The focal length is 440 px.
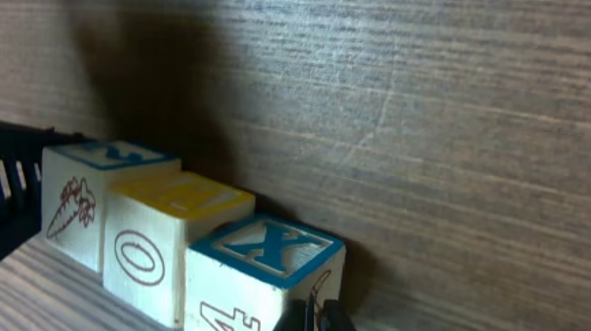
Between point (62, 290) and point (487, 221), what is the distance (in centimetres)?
17.3

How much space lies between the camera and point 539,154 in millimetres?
92

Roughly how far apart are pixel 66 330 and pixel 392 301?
15.1 centimetres

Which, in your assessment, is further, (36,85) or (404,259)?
(36,85)

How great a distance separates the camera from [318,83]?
11.6 cm

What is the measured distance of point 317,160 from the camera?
0.393ft

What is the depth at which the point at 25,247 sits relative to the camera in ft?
0.659

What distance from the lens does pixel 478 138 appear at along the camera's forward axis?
0.098 m

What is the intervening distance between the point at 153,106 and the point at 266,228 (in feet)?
0.198

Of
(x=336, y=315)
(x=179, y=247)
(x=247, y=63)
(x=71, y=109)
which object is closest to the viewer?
(x=336, y=315)

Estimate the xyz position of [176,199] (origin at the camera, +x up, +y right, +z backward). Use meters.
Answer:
(-0.009, -0.031, -0.117)

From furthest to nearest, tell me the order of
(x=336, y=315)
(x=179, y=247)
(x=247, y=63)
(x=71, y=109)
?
(x=71, y=109)
(x=247, y=63)
(x=179, y=247)
(x=336, y=315)

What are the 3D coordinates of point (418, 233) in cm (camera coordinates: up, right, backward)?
(-1.7, 3.0, -10.9)

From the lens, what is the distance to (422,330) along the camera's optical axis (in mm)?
112

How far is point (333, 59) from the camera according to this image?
0.371ft

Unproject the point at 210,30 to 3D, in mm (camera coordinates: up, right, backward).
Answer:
(40, -25, -131)

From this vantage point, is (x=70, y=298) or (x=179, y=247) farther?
(x=70, y=298)

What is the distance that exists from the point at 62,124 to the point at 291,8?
0.356ft

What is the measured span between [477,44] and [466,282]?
0.183 feet

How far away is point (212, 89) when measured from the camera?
0.134 metres

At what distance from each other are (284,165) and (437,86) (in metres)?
0.047

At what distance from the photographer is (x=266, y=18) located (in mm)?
121

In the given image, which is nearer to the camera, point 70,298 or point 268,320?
point 268,320
